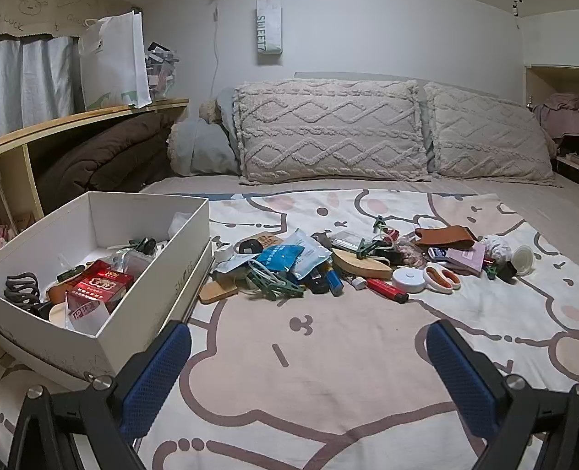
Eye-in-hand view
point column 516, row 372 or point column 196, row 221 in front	point column 516, row 372
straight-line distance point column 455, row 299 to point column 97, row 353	41.3 centimetres
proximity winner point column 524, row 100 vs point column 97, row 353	point column 97, row 353
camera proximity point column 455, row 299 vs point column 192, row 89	point column 455, row 299
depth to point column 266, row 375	25.6 centimetres
